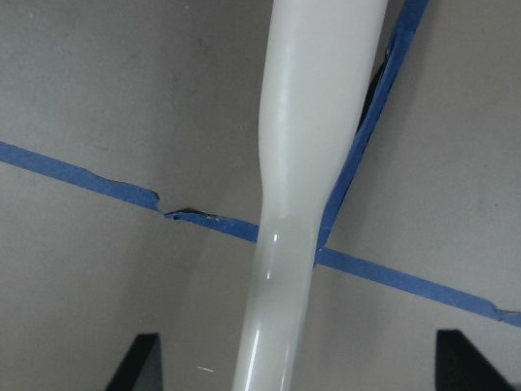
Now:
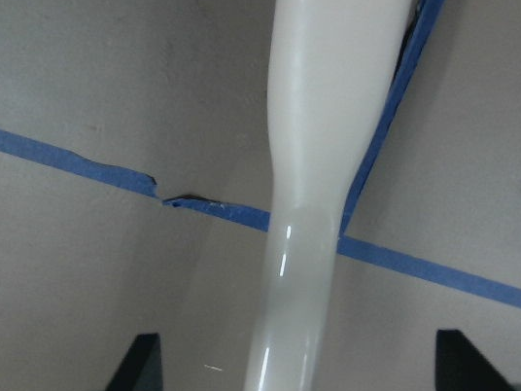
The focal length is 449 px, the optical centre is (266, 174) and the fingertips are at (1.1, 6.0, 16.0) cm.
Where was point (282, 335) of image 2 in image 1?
[267, 332]
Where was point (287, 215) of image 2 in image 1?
[273, 224]
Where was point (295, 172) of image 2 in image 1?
[281, 186]
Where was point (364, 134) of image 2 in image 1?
[341, 149]
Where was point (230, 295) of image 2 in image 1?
[223, 300]
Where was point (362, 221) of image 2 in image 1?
[340, 235]
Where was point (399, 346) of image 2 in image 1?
[375, 350]
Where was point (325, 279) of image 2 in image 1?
[306, 281]
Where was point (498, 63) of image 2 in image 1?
[456, 99]
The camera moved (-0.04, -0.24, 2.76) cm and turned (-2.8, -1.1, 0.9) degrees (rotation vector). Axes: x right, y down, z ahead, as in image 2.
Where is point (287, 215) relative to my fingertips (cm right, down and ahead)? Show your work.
Same point in image 1: (273, 224)
Lens distortion: small
Corrected for the turn = (273, 224) rotated by (2.8, 1.1, -0.9) degrees = (282, 202)
Shift in y = 202 − 215 = -13 px
Pixels from centre = 202 − 174 = 28 px
Depth = (focal length × move down − pixels from centre × move ahead) / shift = (449 × (-0.24) − 28 × 2.76) / (-13) = (-107.76 − 77.28) / (-13) = -185.04 / (-13) = 14.2 cm
Right of the camera = (x − centre x) × depth / focal length = (287 − 266) × 14.2 / 449 = 0.7 cm
Down from the camera = (y − centre y) × depth / focal length = (215 − 174) × 14.2 / 449 = 1.3 cm
From the fingertips = (right, down, depth) − fingertips = (0.7, 1.3, 14.2) − (1.1, 6.0, 16.0) = (-0.4, -4.7, -1.8) cm
Between the fingers? no
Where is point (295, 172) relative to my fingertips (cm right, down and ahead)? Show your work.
Same point in image 1: (281, 186)
Lens distortion: small
Corrected for the turn = (281, 186) rotated by (2.8, 1.1, -0.9) degrees = (290, 164)
Shift in y = 164 − 172 = -8 px, too small to triangulate
Depth by eye ≈ 14.3 cm
Right of the camera = (x − centre x) × depth / focal length = (295 − 266) × 14.3 / 449 = 0.9 cm
Down from the camera = (y − centre y) × depth / focal length = (172 − 174) × 14.3 / 449 = -0.1 cm
From the fingertips = (right, down, depth) − fingertips = (0.9, -0.1, 14.3) − (1.1, 6.0, 16.0) = (-0.2, -6.1, -1.7) cm
Between the fingers? no
